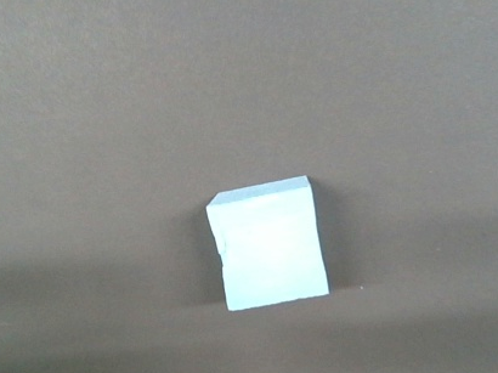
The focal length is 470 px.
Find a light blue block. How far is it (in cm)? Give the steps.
Location: (265, 225)
Opposite edges: (220, 254), (317, 234)
Apparent size = sqrt((317 - 220)**2 + (254 - 234)**2) = 99 px
Physical size ~ 5.5 cm
Depth = focal length * physical size / apparent size = 470 * 5.5 / 99 = 26.1 cm
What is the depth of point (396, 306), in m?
0.324
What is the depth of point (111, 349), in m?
0.341
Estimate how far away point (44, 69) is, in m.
0.292
